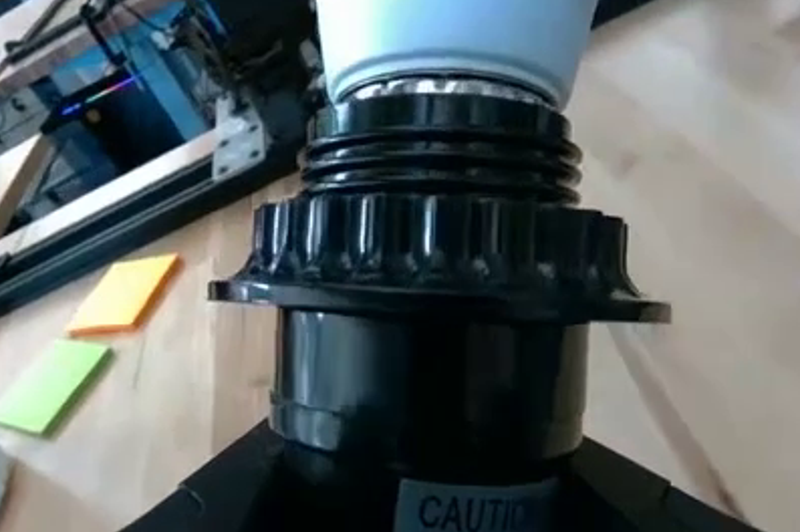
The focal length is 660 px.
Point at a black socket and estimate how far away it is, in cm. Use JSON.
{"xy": [434, 337], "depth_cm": 7.2}
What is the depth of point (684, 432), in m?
0.253
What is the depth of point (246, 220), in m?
0.527
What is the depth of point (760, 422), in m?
0.243
